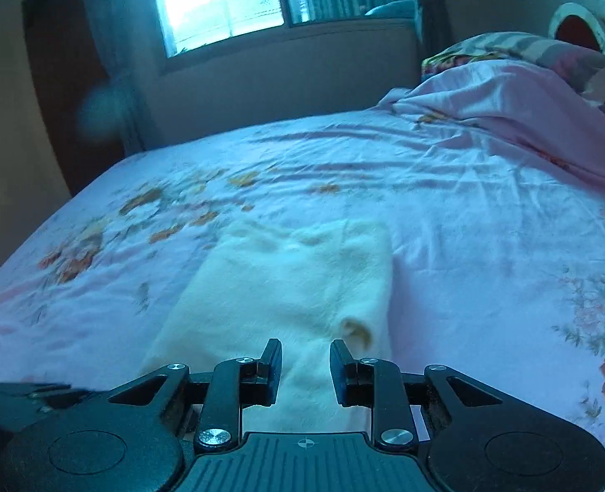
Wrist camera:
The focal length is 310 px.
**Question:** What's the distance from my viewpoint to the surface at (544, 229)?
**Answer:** About 310 mm.

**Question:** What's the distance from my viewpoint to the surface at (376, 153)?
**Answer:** About 599 mm.

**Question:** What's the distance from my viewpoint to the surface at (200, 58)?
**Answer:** About 1602 mm.

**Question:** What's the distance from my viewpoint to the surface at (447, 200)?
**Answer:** About 395 mm.

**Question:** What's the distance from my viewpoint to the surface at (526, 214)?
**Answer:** About 340 mm.

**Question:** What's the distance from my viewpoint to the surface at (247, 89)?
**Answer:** About 1673 mm.

